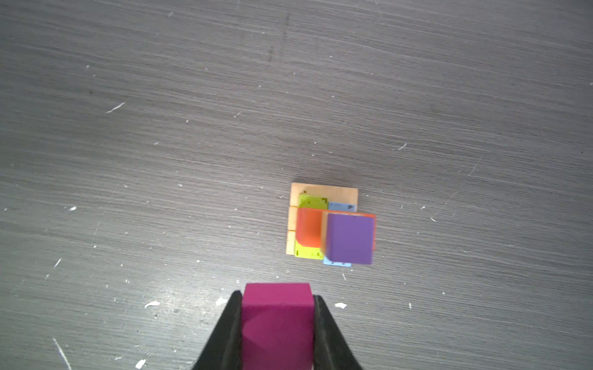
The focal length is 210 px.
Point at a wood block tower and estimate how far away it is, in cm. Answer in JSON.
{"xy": [330, 224], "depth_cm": 14.1}
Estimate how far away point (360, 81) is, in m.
0.247
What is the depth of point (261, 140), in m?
0.241
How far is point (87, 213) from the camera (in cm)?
23.4
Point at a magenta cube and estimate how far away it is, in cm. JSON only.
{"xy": [277, 323], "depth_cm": 8.1}
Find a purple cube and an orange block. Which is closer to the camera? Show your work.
Purple cube: pixel (350, 238), depth ~ 13.7 cm
Orange block: pixel (308, 229), depth ~ 16.6 cm
Compare the depths: 13.7 < 16.6
Answer: purple cube
